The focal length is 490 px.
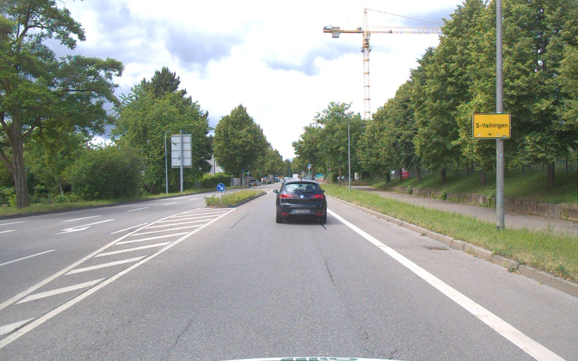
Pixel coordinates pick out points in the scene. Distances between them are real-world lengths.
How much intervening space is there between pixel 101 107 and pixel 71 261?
20.2 m

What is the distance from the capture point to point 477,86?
2273 cm

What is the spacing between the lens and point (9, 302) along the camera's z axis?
5.80 metres

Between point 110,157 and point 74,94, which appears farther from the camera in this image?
point 110,157

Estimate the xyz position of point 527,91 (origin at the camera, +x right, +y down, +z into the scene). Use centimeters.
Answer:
(1106, -387, 2298)

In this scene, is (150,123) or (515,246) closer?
(515,246)

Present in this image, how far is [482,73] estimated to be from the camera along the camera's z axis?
24.6m

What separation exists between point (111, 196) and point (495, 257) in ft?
92.1

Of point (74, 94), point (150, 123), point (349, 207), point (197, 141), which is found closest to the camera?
point (349, 207)

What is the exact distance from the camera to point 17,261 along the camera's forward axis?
28.6 ft

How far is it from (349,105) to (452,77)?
33.5 m

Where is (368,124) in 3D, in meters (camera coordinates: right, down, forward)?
(9.38, -6.38, 61.07)

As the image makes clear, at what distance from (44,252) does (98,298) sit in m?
4.74

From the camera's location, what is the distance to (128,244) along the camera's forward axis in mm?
10922

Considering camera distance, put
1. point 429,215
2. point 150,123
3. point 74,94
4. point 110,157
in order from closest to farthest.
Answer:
1. point 429,215
2. point 74,94
3. point 110,157
4. point 150,123

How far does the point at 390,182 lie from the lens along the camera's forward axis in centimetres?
6371

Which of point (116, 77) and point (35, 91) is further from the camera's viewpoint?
point (116, 77)

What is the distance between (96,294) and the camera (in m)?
6.21

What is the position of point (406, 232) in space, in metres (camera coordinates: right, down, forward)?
(3.13, 1.44, 13.50)

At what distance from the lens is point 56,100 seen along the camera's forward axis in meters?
24.9

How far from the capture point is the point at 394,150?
42822 millimetres

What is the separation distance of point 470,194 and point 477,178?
4146mm

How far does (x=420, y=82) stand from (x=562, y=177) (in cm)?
1817
